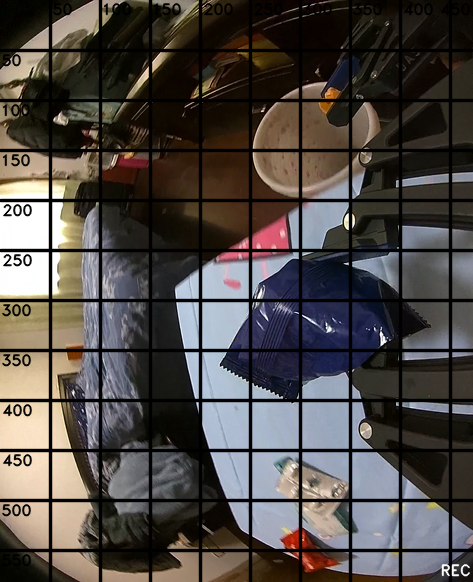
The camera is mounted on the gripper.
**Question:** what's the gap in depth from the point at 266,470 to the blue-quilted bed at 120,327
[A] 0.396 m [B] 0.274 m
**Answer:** B

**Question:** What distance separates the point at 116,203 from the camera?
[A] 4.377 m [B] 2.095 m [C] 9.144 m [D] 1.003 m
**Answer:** B

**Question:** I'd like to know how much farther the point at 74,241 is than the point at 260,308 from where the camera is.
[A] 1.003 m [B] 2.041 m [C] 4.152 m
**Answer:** B

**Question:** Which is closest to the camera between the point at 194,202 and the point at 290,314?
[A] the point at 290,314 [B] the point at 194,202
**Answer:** A

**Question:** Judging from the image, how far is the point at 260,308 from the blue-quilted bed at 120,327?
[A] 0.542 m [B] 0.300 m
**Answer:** A

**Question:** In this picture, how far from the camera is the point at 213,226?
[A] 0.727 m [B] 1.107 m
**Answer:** B

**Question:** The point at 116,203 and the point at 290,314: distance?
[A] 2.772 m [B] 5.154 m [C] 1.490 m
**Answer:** A

